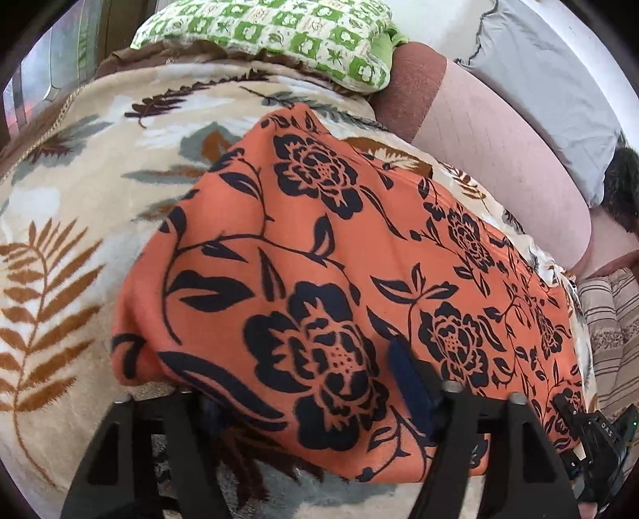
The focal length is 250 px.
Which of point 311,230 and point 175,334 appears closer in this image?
point 175,334

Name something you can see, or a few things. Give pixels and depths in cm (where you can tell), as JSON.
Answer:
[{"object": "pink bolster", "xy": [499, 159], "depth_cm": 34.9}, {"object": "orange cloth", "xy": [319, 255], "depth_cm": 12.6}, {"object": "leaf-patterned blanket", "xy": [60, 248]}, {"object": "green patterned pillow", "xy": [279, 36]}]

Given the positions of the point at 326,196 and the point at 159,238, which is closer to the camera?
the point at 159,238

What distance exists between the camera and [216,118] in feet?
0.662

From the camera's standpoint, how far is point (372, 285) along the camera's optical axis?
0.135m

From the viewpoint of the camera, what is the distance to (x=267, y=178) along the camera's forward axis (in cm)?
13.4

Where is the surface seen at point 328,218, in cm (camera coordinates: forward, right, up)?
(14.0, 0.6, 3.3)

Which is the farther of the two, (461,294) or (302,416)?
(461,294)

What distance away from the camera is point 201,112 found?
202 millimetres

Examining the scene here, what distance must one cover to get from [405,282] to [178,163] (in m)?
0.194

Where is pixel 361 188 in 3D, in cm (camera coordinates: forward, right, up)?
(17.0, 3.2, 6.4)

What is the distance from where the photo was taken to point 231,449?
89 mm

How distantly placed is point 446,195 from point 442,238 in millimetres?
62

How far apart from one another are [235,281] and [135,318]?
0.149 ft

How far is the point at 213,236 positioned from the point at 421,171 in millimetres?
306

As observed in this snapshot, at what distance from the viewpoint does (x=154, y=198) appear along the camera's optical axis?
138mm

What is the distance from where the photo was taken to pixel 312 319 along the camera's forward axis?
0.351 feet

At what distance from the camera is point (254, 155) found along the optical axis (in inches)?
5.34
